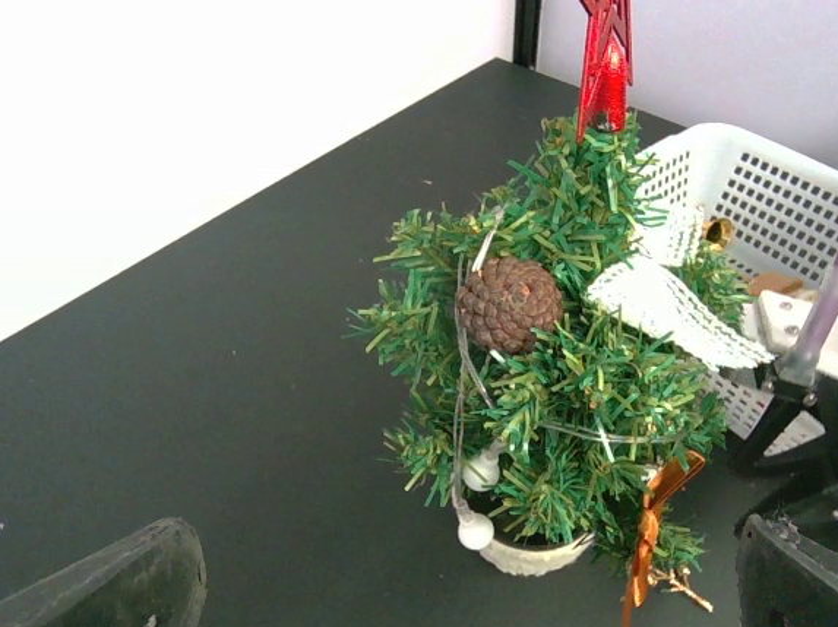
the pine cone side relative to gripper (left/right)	Right.
